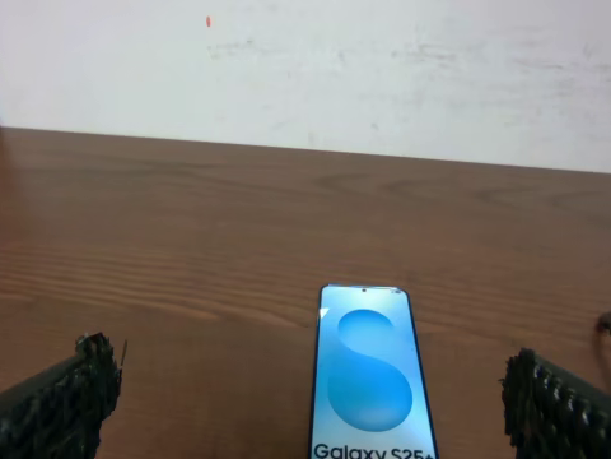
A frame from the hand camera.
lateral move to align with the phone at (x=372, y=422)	right by 4 centimeters
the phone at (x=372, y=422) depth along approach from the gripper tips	10 centimeters
